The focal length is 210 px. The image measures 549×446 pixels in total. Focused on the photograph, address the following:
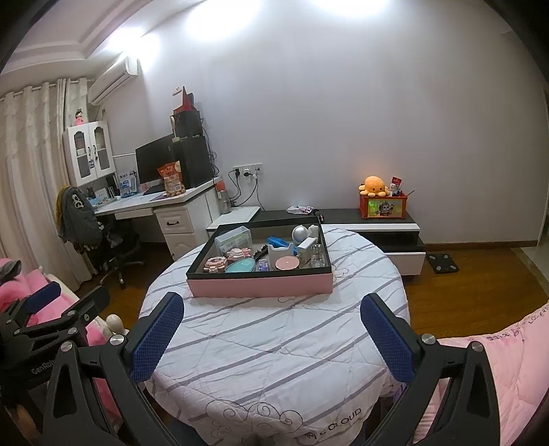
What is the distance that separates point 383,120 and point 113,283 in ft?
9.144

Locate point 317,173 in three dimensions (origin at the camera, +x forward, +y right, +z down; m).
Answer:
(1.506, 0.346, -0.458)

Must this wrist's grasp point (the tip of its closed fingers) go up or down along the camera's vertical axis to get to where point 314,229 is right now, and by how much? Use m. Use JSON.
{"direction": "up", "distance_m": 0.049}

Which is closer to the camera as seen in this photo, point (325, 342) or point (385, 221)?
point (325, 342)

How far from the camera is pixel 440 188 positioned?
1.270 metres

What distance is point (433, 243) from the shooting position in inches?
57.71

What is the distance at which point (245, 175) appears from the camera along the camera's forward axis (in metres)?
1.637

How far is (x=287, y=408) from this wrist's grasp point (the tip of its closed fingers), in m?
0.184

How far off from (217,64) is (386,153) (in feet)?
4.929

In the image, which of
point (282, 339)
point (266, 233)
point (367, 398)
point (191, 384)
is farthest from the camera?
point (266, 233)

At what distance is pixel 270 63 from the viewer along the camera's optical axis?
118.8 centimetres

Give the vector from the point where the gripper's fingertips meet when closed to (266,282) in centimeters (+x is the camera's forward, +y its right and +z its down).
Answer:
(24.4, -0.9, 4.9)

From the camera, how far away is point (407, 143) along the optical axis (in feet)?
3.996

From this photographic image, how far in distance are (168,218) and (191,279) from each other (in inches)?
43.75

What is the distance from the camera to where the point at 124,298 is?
148.6 cm

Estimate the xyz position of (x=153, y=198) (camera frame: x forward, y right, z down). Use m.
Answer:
(1.453, -0.915, -0.287)

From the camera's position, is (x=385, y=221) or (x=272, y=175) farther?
(x=272, y=175)

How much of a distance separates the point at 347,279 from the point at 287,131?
1.324m

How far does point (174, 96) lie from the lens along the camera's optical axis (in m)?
1.226

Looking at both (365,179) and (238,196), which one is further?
(238,196)

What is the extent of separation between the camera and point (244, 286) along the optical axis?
383 mm

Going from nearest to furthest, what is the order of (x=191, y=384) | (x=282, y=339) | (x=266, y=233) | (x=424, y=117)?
(x=191, y=384), (x=282, y=339), (x=266, y=233), (x=424, y=117)

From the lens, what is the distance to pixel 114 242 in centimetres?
157.8

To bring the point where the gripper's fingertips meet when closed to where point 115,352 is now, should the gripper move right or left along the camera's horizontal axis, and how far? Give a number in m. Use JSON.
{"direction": "left", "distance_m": 0.060}

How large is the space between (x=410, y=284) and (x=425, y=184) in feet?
2.568

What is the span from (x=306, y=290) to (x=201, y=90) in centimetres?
176.0

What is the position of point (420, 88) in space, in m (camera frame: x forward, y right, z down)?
(0.980, 1.108, -1.088)
